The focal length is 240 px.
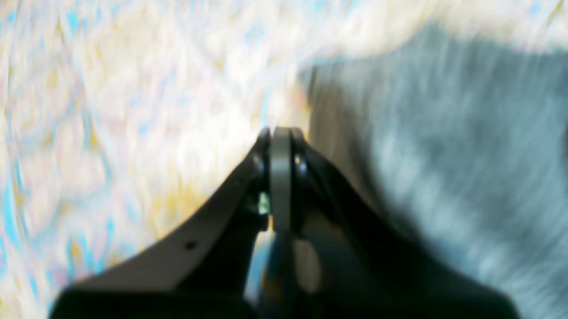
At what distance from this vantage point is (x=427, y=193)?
11.7 cm

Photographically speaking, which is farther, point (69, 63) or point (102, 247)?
point (69, 63)

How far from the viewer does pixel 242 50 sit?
17.9cm

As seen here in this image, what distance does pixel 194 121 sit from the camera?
0.530 feet

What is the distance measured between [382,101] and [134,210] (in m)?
0.16

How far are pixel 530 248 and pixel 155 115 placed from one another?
0.22 m

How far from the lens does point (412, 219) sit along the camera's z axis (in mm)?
114

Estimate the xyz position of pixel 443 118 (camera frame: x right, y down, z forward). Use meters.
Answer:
(0.085, -0.023, 0.130)

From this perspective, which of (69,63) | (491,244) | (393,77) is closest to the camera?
(491,244)

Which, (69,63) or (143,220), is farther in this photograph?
(69,63)

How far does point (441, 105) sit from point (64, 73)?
0.29 m

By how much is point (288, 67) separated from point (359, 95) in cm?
5.2

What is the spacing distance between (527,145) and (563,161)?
0.60 inches

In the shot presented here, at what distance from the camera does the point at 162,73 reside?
18.6 cm

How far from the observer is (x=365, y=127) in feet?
0.45

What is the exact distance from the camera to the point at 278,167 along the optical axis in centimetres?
9.3

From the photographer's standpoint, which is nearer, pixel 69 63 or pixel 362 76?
pixel 362 76

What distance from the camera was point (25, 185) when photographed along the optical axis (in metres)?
0.17

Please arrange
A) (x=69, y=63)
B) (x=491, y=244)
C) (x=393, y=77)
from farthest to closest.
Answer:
(x=69, y=63)
(x=393, y=77)
(x=491, y=244)

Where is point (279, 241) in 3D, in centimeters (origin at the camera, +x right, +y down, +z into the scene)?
(-0.2, 4.1, 12.1)

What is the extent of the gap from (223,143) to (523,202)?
0.15 meters

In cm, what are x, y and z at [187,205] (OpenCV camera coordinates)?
(-5.5, 2.6, 14.0)

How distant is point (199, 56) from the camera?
0.18 meters
